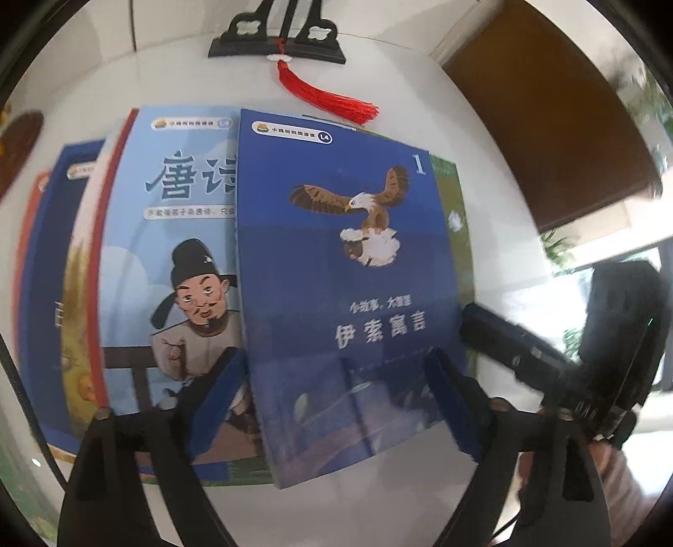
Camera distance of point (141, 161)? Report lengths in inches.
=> Approximately 4.3 inches.
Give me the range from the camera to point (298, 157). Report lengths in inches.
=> About 5.8 inches from the camera.
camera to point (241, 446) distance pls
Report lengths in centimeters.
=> 10.7 centimeters, roughly.
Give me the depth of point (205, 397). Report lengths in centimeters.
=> I'd say 7.4 centimeters.
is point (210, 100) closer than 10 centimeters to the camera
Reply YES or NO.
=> NO
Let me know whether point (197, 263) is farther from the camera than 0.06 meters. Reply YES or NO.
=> YES
